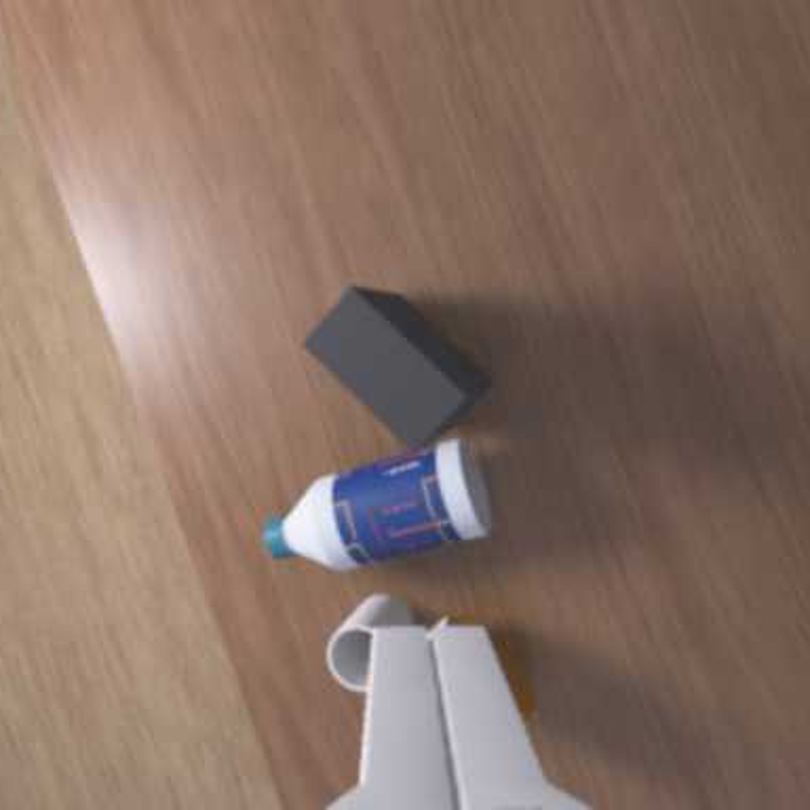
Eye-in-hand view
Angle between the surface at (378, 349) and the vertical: 90 deg
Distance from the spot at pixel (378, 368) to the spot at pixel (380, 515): 11.2 cm
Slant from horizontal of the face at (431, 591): 0 deg
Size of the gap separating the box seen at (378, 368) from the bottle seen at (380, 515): 0.5 cm
